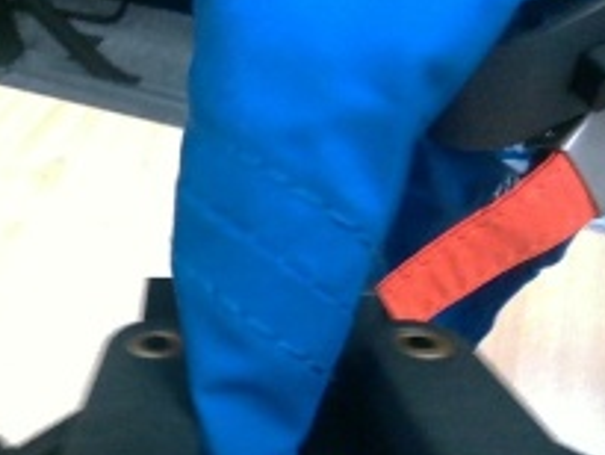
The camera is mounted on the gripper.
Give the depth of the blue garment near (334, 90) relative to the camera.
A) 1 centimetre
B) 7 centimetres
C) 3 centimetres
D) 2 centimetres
B
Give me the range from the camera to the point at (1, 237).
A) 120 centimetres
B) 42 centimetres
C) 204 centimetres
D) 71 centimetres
B
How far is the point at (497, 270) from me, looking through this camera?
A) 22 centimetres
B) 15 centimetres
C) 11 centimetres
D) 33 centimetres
C
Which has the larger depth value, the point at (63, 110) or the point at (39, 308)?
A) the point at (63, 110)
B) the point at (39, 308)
A
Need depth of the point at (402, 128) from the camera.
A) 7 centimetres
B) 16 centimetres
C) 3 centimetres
A
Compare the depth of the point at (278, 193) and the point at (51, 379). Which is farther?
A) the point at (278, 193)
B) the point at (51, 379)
B
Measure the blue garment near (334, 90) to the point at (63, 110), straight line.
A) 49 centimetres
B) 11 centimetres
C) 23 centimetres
A
